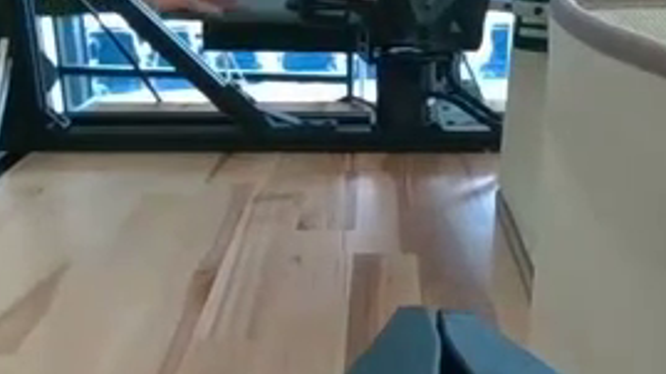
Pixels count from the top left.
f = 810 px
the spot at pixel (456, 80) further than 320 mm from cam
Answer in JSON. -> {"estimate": true}
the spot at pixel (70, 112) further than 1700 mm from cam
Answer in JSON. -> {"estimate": false}
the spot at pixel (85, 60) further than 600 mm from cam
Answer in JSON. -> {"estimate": true}
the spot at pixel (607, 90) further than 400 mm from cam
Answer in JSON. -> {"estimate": false}
